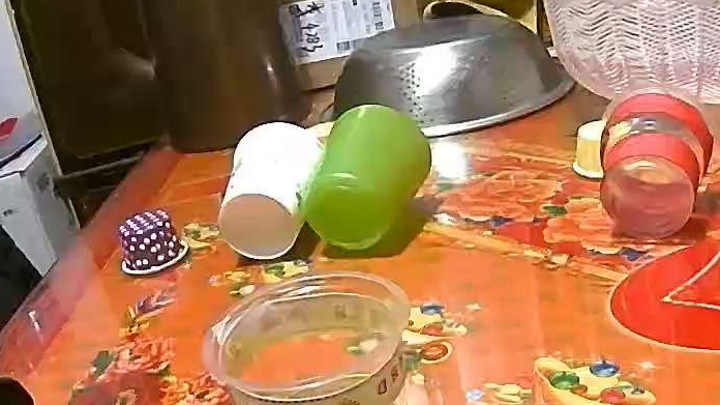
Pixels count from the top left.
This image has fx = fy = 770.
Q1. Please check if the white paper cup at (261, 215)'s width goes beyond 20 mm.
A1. Yes

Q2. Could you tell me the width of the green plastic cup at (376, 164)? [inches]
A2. 2.4 in

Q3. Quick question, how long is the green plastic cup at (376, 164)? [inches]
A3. 3.9 in

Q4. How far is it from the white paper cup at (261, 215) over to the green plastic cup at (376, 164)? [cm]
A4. 8.0 cm

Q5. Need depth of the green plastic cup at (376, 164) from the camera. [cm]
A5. 47.6 cm

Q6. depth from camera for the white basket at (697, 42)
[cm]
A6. 50.8 cm

